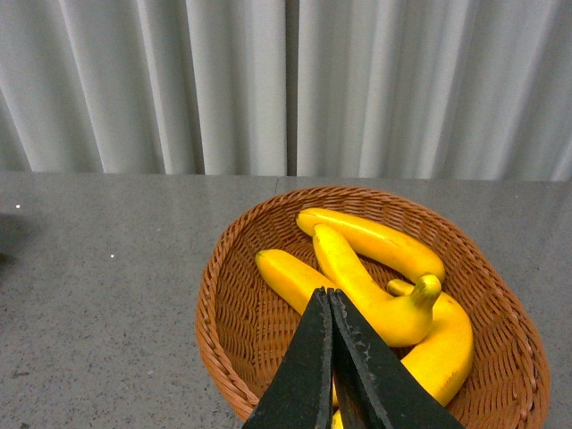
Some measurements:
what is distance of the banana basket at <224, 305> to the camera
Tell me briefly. About 12.0 inches from the camera.
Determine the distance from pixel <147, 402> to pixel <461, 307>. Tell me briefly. approx 10.6 inches
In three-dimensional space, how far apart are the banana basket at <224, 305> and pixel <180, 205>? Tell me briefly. Looks like 11.5 inches.
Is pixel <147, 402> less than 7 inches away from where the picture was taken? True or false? false
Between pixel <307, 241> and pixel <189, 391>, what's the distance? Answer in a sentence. I'd say 8.7 inches.
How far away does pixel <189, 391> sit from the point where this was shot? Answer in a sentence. That's 11.1 inches.
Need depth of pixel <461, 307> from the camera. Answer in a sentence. Its depth is about 12.0 inches.
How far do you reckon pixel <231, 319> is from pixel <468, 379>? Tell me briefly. About 7.6 inches.
